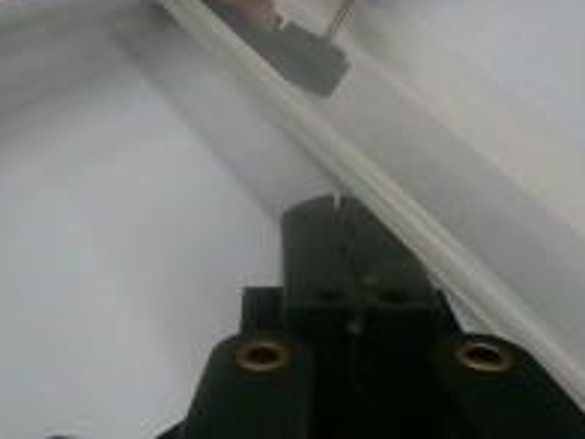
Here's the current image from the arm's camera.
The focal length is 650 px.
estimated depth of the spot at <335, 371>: 0.081 m.
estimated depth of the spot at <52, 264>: 0.258 m.
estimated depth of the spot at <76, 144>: 0.298 m.
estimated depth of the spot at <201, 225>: 0.272 m.
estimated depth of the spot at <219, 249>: 0.265 m.
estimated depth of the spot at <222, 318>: 0.245 m.
